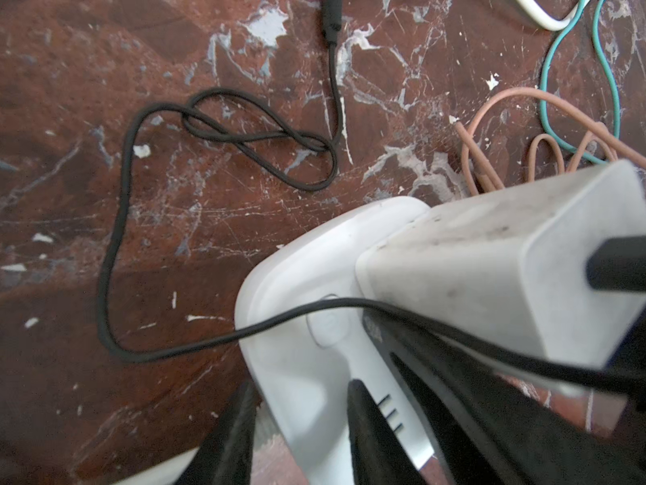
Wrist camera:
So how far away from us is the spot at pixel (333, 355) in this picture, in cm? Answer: 9.8
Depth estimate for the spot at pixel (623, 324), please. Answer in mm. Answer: 66
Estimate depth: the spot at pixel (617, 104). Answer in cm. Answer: 27.1
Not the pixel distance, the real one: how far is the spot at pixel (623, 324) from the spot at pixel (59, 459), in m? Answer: 0.163
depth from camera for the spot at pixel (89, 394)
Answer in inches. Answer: 3.5
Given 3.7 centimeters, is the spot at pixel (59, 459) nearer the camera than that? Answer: No
